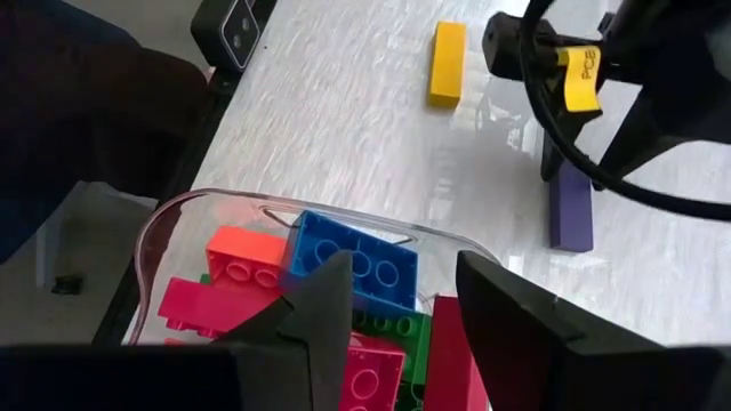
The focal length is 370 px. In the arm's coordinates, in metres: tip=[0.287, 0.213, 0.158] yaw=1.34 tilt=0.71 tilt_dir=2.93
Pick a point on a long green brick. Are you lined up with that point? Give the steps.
Long green brick: at (407, 330)
Where the gripper would land, going straight down: (390, 298)
Error right in the image ≈ 0.009 m
Error up in the image ≈ -0.014 m
Image right, in the arm's axes = (cos(yaw), sin(yaw)) = (cos(1.34), sin(1.34)) = (0.229, 0.973)
Image up, in the arm's axes = (-sin(yaw), cos(yaw)) = (-0.973, 0.229)
Move = error right × image right + error up × image up = 0.009 × (0.229, 0.973) + (-0.014) × (-0.973, 0.229) = (0.016, 0.006) m
Goal = tip + move = (0.287, 0.213) + (0.016, 0.006) = (0.303, 0.219) m
Distance to move = √(0.016² + 0.006²) = 0.017 m
Lined up (within 0.02 m)? 0.017 < 0.02, so yes
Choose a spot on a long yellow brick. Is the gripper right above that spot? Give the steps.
Long yellow brick: at (450, 38)
Where the gripper would land, going straight down: (390, 298)
Error right in the image ≈ 0.060 m
Error up in the image ≈ 0.228 m
Image right, in the arm's axes = (cos(yaw), sin(yaw)) = (cos(1.34), sin(1.34)) = (0.229, 0.973)
Image up, in the arm's axes = (-sin(yaw), cos(yaw)) = (-0.973, 0.229)
Move = error right × image right + error up × image up = 0.060 × (0.229, 0.973) + 0.228 × (-0.973, 0.229) = (-0.208, 0.111) m
Goal = tip + move = (0.287, 0.213) + (-0.208, 0.111) = (0.079, 0.324) m
Distance to move = √((-0.208)² + 0.111²) = 0.236 m
Lined up (within 0.02 m)? 0.236 ≥ 0.02, so no
